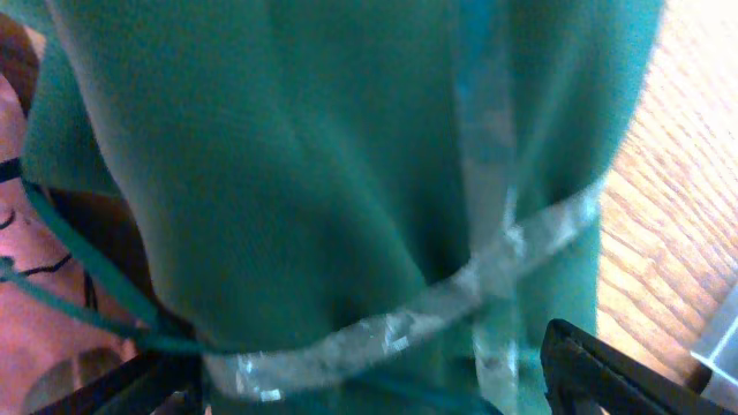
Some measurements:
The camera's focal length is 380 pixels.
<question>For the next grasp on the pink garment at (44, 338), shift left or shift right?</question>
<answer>Left.</answer>
